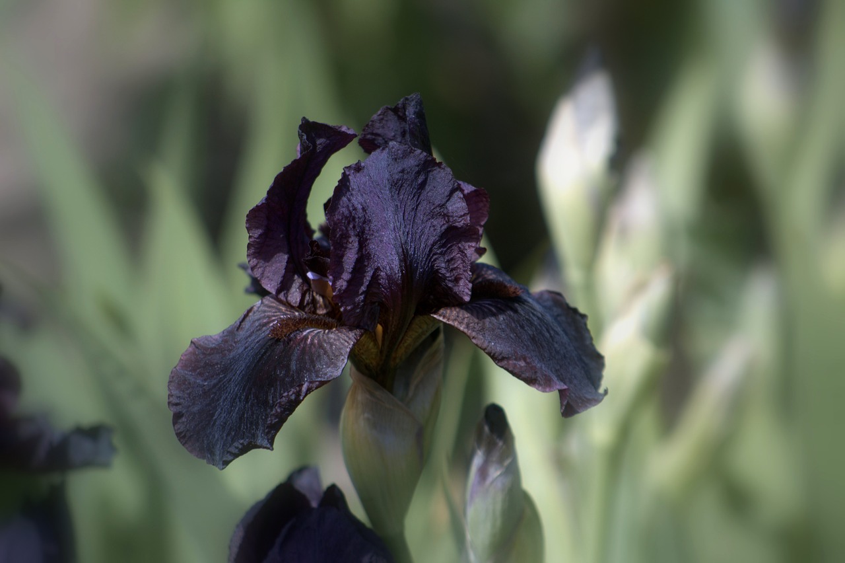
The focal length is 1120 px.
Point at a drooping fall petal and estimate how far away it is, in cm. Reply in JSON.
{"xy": [253, 378], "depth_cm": 25.5}
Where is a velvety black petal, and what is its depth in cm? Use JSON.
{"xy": [399, 239], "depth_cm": 26.9}
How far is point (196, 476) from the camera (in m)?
0.364
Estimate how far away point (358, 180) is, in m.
0.263
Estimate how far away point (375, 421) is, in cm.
28.0
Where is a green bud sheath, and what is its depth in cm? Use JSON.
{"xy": [393, 433], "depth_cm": 28.0}
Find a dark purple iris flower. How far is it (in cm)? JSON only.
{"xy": [368, 291], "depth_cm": 26.6}
